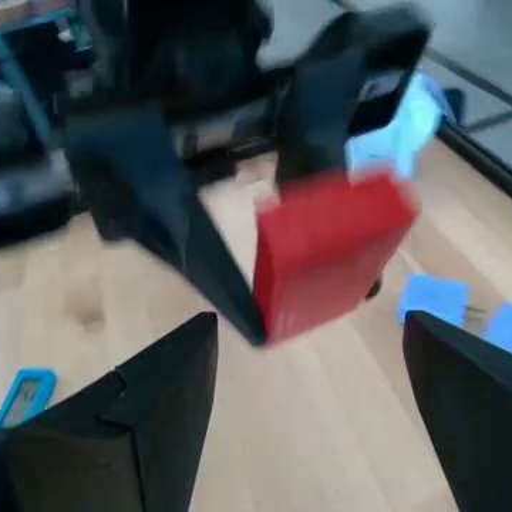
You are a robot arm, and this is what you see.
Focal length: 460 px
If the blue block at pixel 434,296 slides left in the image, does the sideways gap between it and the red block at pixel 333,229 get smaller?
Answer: Yes.
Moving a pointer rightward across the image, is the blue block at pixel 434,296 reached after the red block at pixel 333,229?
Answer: Yes.
